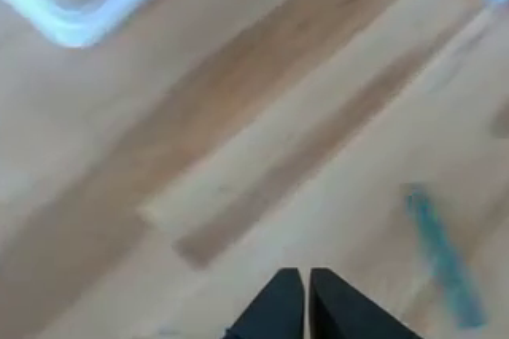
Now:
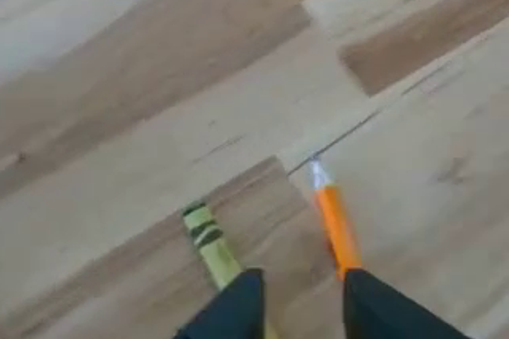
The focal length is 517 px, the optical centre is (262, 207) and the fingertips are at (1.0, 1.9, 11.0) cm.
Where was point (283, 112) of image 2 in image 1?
[139, 301]
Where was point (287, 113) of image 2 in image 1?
[144, 302]
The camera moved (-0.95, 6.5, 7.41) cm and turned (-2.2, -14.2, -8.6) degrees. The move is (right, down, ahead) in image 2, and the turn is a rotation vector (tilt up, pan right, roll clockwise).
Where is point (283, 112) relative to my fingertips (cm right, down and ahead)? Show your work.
Same point in image 1: (139, 301)
Lens distortion: small
With the camera's turn undone = (139, 301) rotated by (2.2, 14.2, 8.6) degrees = (259, 269)
Disparity in y = 269 - 112 = 157 px
Pixels from centre = 269 - 207 = 62 px
Depth = (focal length · move down - pixels from centre · move ahead) / disparity = (517 · 6.5 - 62 · 7.41) / 157 = (3360.5 - 459.42) / 157 = 2901.08 / 157 = 18.5 cm
Right of the camera = (x - centre x) · depth / focal length = (283 - 262) · 18.5 / 517 = 0.8 cm
Down from the camera = (y - centre y) · depth / focal length = (112 - 207) · 18.5 / 517 = -3.4 cm
From the fingertips = (right, down, depth) - fingertips = (0.8, -3.4, 18.5) - (1.0, 1.9, 11.0) = (-0.2, -5.3, 7.5) cm
If I closed now, would that point be between the fingertips? no
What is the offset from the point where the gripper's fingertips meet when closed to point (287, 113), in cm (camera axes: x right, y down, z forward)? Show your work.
Same point in image 1: (144, 302)
Lens distortion: small
With the camera's turn undone = (144, 302) rotated by (2.2, 14.2, 8.6) degrees = (263, 271)
Disparity in y = 271 - 113 = 158 px
Pixels from centre = 271 - 207 = 64 px
Depth = (focal length · move down - pixels from centre · move ahead) / disparity = (517 · 6.5 - 64 · 7.41) / 158 = (3360.5 - 474.24) / 158 = 2886.26 / 158 = 18.3 cm
Right of the camera = (x - centre x) · depth / focal length = (287 - 262) · 18.3 / 517 = 0.9 cm
Down from the camera = (y - centre y) · depth / focal length = (113 - 207) · 18.3 / 517 = -3.3 cm
From the fingertips = (right, down, depth) - fingertips = (0.9, -3.3, 18.3) - (1.0, 1.9, 11.0) = (-0.1, -5.2, 7.3) cm
If I closed now, would that point be between the fingertips? no
